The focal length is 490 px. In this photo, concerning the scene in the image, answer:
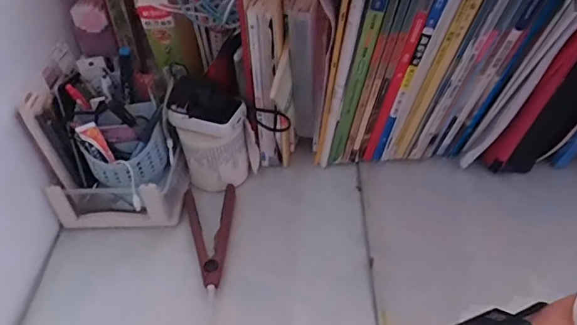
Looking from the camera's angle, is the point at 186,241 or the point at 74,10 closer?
the point at 186,241

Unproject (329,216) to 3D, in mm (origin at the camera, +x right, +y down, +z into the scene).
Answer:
(57, 75, 683)

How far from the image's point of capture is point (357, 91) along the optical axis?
2.212ft

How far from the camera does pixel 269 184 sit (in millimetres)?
714

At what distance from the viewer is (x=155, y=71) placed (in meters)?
0.747

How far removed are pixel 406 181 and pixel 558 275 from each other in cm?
23.0

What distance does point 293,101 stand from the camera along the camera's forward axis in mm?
710

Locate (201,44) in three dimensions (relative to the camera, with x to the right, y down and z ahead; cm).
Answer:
(-13.1, -17.6, 73.2)

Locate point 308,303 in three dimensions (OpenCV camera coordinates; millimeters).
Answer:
(24, 168, 586)

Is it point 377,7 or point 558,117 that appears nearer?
point 377,7

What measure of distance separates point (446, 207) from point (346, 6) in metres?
0.316

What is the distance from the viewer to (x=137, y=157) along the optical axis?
0.667 meters

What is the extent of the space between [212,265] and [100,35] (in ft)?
1.312

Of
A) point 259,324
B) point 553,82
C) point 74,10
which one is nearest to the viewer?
point 259,324

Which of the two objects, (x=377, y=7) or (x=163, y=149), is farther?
(x=163, y=149)

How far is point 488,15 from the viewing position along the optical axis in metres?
0.581

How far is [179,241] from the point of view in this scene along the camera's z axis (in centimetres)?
65.5

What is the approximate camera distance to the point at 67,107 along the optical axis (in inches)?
25.99

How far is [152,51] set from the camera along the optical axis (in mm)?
725

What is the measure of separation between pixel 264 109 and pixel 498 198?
0.352m

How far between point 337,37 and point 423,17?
0.342 ft

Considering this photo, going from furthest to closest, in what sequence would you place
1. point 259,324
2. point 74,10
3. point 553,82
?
point 74,10, point 553,82, point 259,324

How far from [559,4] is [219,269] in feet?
1.657
